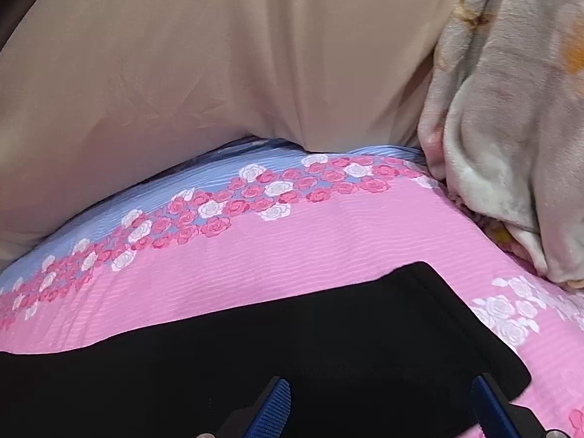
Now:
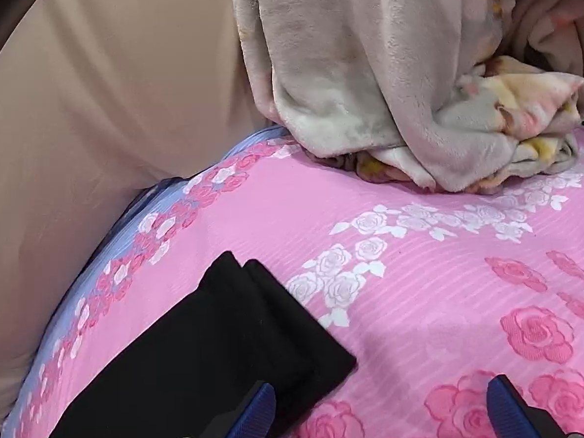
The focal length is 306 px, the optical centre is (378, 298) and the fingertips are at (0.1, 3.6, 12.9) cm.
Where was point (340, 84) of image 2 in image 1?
[506, 159]
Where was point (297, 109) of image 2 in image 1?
[466, 159]
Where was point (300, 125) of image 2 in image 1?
[467, 176]
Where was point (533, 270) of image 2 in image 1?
out of view
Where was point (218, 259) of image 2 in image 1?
[414, 264]
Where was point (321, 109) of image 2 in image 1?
[486, 171]
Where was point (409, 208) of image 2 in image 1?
[536, 286]
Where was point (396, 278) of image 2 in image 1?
[546, 337]
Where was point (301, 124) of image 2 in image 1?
[468, 175]
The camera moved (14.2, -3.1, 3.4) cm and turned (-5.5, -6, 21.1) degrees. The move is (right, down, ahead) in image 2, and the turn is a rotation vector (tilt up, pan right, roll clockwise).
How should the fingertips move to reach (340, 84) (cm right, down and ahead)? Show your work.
Match in image 1: (506, 159)
Lens distortion: too large to triangulate
Depth ≈ 23.6 cm
Right of the camera ≈ -3.5 cm
Down from the camera ≈ -20.3 cm
From the fingertips = (right, down, depth) - fingertips = (-3.5, -20.3, 23.6) - (0.1, 3.6, 12.9) = (-3.6, -23.9, 10.7) cm
Between the fingers? no
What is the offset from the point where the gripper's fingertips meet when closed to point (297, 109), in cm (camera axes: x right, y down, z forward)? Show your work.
Match in image 1: (466, 159)
Lens distortion: too large to triangulate
Depth ≈ 25.3 cm
Right of the camera ≈ -8.0 cm
Down from the camera ≈ -18.8 cm
From the fingertips = (right, down, depth) - fingertips = (-8.0, -18.8, 25.3) - (0.1, 3.6, 12.9) = (-8.1, -22.4, 12.4) cm
Between the fingers? no
